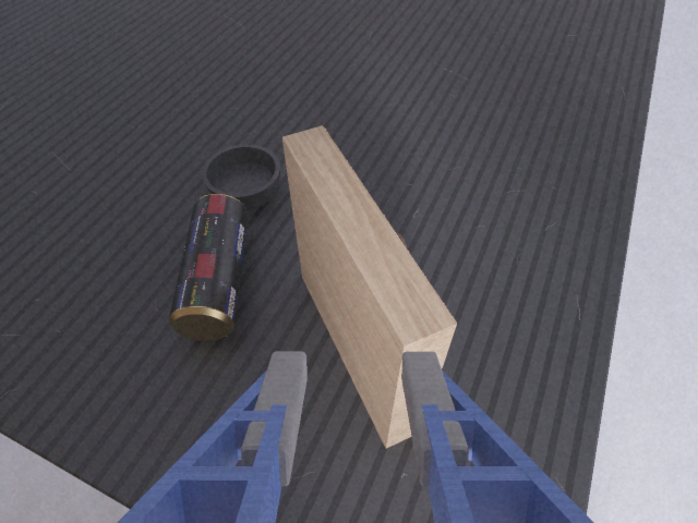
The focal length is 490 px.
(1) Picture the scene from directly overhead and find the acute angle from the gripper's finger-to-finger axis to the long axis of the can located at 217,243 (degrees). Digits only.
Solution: 88
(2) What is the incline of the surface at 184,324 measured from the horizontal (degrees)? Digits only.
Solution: 90
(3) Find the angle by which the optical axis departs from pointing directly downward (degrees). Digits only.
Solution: 37
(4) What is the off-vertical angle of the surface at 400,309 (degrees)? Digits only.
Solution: 90
